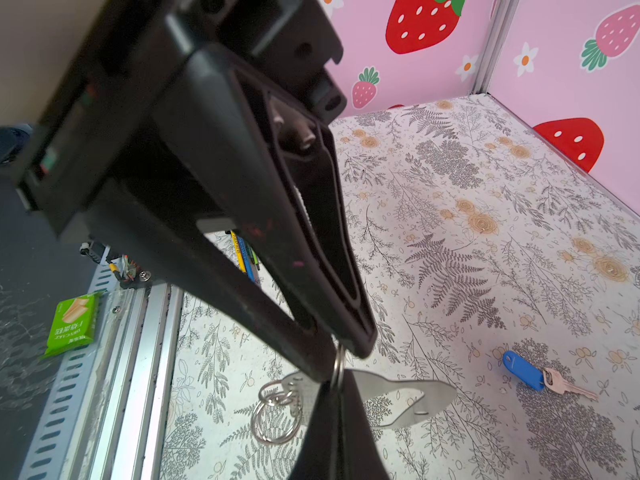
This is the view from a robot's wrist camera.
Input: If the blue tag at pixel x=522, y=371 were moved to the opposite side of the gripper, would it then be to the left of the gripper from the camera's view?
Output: Yes.
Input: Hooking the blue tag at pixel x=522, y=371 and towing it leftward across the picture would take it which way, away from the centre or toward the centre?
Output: Toward the centre.
